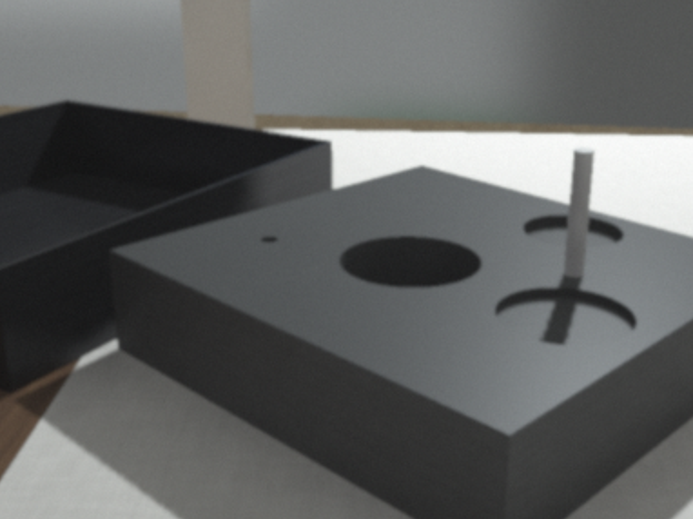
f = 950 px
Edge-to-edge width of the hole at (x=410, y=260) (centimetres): 5
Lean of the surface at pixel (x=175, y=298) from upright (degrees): 0
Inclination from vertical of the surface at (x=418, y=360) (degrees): 90
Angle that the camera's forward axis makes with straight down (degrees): 69
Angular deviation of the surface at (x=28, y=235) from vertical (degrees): 90
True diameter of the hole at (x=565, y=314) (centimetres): 4
